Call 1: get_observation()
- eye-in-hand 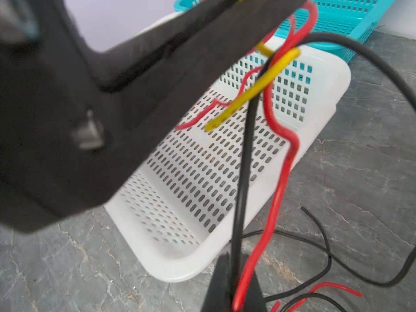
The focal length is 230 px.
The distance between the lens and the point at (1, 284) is 13.9 inches.
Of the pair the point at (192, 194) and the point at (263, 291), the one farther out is the point at (192, 194).
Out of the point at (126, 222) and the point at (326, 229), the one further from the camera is the point at (326, 229).
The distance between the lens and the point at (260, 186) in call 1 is 7.1 inches.
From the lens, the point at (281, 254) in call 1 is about 9.7 inches away.
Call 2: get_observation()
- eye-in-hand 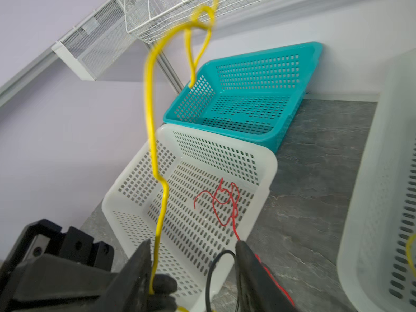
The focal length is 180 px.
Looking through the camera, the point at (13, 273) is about 3.8 inches away.
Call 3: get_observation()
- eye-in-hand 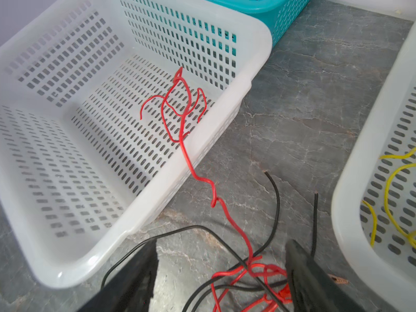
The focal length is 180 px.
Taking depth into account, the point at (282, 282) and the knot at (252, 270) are 4.7 inches apart.
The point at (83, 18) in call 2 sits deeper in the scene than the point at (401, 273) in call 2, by 10.6 inches.
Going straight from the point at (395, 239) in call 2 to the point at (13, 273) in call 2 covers 15.3 inches.
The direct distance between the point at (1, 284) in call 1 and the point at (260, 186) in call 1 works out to 15.3 inches.
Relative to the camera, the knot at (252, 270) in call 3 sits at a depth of 7.3 inches.
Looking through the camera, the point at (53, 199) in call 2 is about 22.0 inches away.
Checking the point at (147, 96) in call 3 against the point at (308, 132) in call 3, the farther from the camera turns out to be the point at (147, 96) in call 3.
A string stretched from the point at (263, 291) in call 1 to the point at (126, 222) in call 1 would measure 6.0 inches.
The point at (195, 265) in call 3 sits 8.0 inches from the camera.
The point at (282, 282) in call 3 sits 3.2 inches from the camera.
